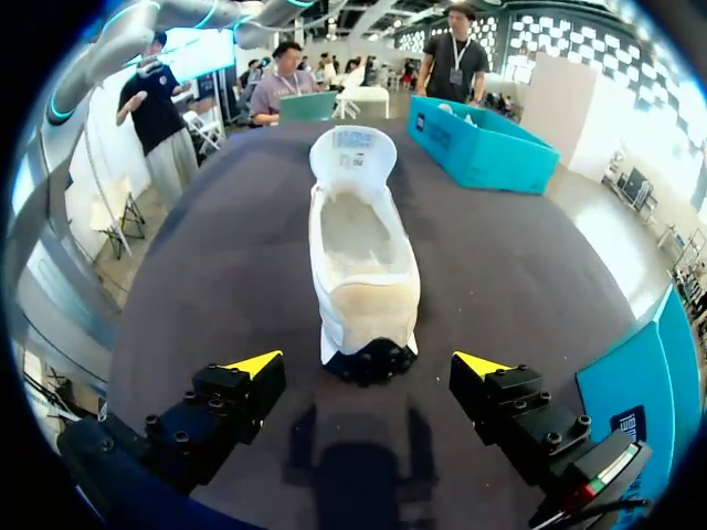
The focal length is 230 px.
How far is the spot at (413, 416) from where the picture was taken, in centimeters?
18.2

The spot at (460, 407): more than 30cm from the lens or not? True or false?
False.

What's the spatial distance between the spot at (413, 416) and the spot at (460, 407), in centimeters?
4.7

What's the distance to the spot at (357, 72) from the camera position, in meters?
3.119

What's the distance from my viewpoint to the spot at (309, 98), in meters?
1.043

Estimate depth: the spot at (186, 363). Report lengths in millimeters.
188

